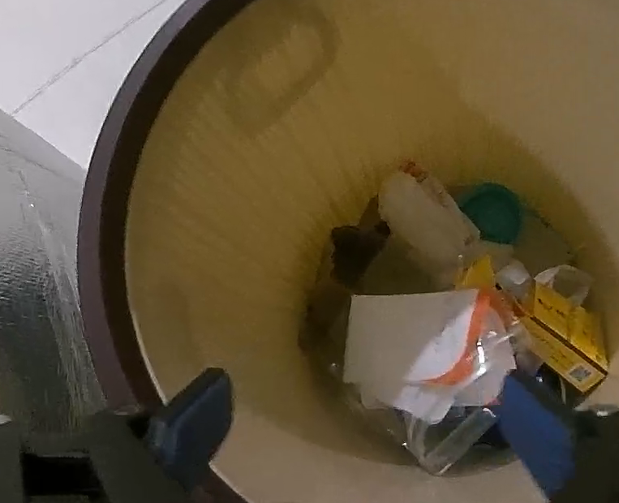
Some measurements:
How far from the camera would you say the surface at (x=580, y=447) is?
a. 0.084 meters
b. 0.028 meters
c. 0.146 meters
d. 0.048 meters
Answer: a. 0.084 meters
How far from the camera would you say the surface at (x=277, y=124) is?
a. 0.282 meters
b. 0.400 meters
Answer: a. 0.282 meters
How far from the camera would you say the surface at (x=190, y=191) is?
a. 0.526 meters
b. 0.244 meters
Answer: b. 0.244 meters
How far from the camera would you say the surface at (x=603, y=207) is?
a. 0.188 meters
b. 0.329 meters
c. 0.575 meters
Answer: b. 0.329 meters
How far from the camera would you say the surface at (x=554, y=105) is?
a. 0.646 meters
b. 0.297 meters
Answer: b. 0.297 meters
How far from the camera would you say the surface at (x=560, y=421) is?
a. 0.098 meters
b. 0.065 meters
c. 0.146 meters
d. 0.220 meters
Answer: a. 0.098 meters
